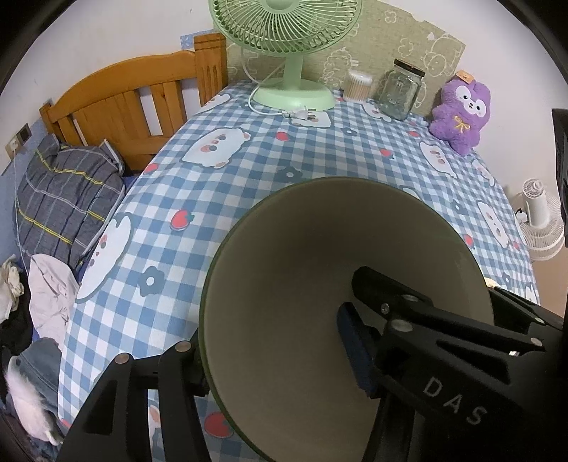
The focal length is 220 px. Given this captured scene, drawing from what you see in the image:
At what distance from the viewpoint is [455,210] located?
0.253 meters

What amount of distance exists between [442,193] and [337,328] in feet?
0.945

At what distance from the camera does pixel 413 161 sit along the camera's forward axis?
0.983ft

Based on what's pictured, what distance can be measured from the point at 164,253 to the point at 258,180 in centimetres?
12.6

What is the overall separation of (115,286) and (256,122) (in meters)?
0.297

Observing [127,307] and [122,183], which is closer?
[127,307]

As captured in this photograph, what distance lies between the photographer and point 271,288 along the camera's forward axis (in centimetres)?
10.2

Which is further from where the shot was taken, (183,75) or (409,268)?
(183,75)

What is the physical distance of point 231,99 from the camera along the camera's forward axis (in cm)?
34.6

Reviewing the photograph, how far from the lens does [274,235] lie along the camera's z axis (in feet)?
0.313

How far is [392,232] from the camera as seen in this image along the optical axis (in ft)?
0.355

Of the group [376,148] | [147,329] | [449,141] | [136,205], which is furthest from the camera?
[449,141]

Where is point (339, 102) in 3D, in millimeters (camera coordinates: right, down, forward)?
(113, -312, 381)

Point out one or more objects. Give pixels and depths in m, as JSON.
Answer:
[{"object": "green bowl", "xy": [301, 302], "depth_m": 0.114}]

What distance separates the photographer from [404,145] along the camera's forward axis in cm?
32.3

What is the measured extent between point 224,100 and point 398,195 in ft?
1.313

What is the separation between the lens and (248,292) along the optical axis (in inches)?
3.48

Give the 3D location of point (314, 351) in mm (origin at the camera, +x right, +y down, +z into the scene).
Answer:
(15, 56, 109)
